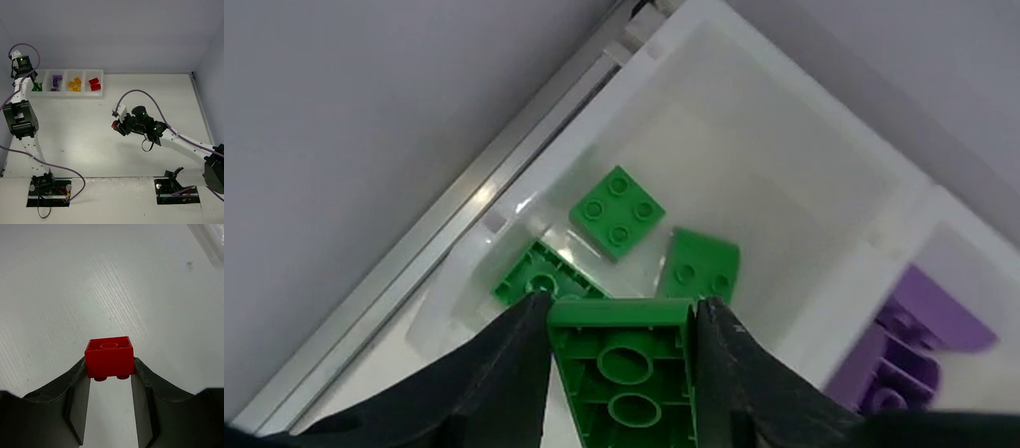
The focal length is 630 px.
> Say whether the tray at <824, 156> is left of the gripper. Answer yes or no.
no
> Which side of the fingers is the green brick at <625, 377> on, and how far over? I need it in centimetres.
0.2 centimeters right
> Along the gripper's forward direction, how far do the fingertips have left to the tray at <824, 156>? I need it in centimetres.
11.9 centimeters
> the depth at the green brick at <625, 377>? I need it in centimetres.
14.1 centimeters
